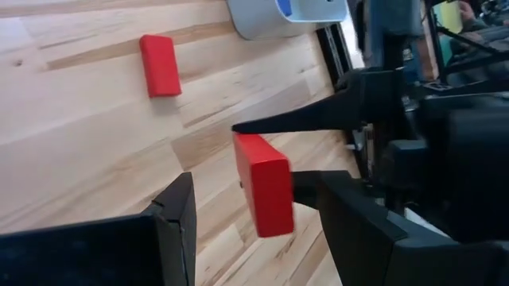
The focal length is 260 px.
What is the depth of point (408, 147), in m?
0.141
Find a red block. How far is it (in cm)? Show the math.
Position in the image: (156, 44)
Opposite edges: (155, 36), (165, 96)
Size in pixels = √((165 - 155)² + (96 - 36)²) = 61 px
Actual size ≈ 6.1 cm
Depth = focal length · actual size / size in pixels = 260 · 6.1 / 61 = 26.0 cm
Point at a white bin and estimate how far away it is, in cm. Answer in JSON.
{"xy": [262, 22], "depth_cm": 32.4}
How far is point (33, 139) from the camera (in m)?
0.197
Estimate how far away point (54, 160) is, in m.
0.205
